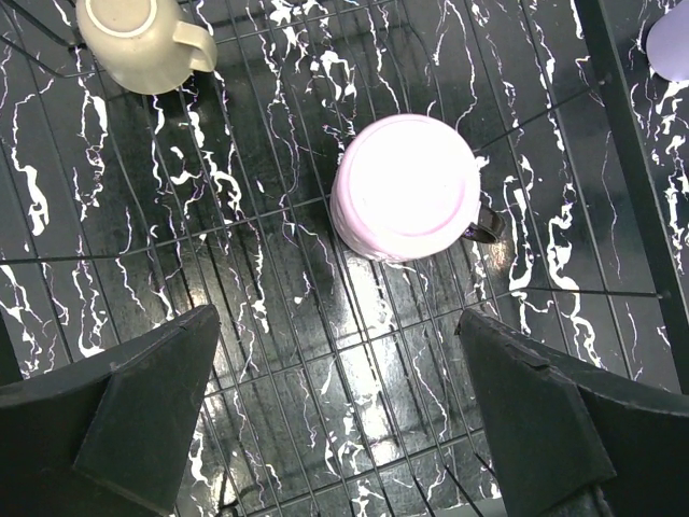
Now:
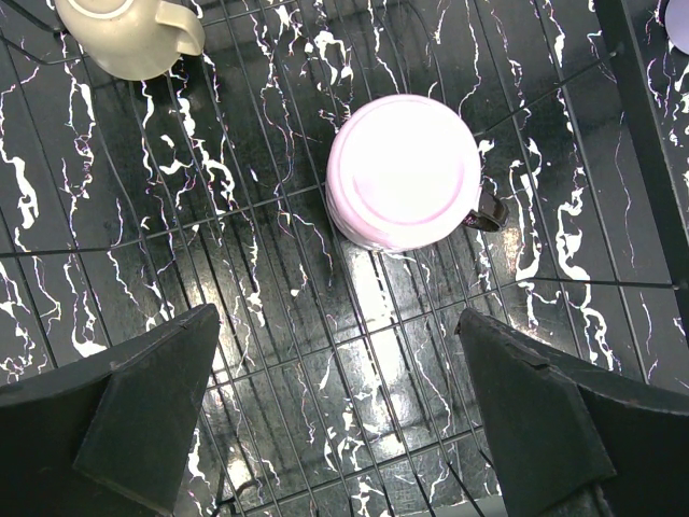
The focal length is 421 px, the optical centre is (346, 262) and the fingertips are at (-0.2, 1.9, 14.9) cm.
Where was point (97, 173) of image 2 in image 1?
[108, 183]
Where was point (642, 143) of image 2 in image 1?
[628, 164]
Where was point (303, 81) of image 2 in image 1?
[308, 97]
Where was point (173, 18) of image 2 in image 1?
[190, 38]
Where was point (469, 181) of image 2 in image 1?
[470, 195]
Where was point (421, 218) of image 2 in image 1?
[425, 229]
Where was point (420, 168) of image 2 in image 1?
[423, 183]
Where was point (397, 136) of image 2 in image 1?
[403, 152]
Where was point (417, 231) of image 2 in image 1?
[420, 241]
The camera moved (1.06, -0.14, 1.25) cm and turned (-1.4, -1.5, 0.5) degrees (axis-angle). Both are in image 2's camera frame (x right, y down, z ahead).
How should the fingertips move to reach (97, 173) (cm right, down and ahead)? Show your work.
Match in image 1: (108, 183)
Lens distortion: small
With the camera's turn undone = (108, 183) rotated by (1.4, 1.5, -0.5) degrees = (121, 176)
Shift in x = 121 - 97 = 24 px
Pixels from centre = 121 - 346 = -225 px
Depth = (focal length × move right - pixels from centre × move ahead) / shift = (421 × 1.06 - (-225) × 1.25) / 24 = (446.26 - (-281.25)) / 24 = 727.51 / 24 = 30.3 cm
Right of the camera ≈ -18.1 cm
Down from the camera ≈ -6.4 cm
Offset = (right, down, depth) - fingertips = (-18.1, -6.4, 30.3) - (-0.2, 1.9, 14.9) = (-17.9, -8.3, 15.4) cm
Would closing now pinch that exact spot? no
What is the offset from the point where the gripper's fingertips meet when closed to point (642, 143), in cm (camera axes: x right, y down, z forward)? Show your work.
Match in image 1: (628, 164)
Lens distortion: small
With the camera's turn undone = (628, 164) rotated by (1.4, 1.5, -0.5) degrees = (645, 149)
Shift in y = 149 - 143 = 6 px, too small to triangulate
Depth ≈ 19.6 cm
Right of the camera ≈ 14.0 cm
Down from the camera ≈ -5.6 cm
Offset = (right, down, depth) - fingertips = (14.0, -5.6, 19.6) - (-0.2, 1.9, 14.9) = (14.2, -7.5, 4.7) cm
Would closing now pinch that exact spot? no
